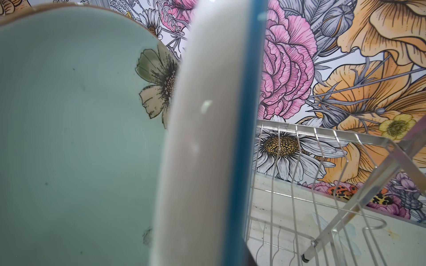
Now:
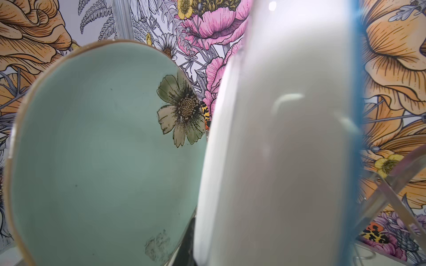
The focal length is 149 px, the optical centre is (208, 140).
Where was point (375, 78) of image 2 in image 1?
[381, 31]
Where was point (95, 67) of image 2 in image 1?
[44, 40]
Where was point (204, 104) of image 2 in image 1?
hidden
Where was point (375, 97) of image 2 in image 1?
[381, 53]
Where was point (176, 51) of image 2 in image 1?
[160, 29]
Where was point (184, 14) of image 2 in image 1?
out of view
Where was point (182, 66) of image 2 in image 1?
[169, 46]
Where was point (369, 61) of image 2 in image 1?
[374, 11]
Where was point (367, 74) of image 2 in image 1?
[372, 27]
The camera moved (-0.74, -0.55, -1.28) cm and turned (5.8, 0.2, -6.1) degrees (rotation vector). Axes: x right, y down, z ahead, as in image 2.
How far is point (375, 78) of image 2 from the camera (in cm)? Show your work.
Match in image 1: (381, 31)
Lens distortion: small, but non-square pixels can throw off triangulation
Depth ≈ 32.2 cm
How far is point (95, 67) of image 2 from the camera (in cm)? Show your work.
Match in image 1: (44, 40)
Lens distortion: small, but non-square pixels can throw off triangulation
Depth ≈ 9.3 cm
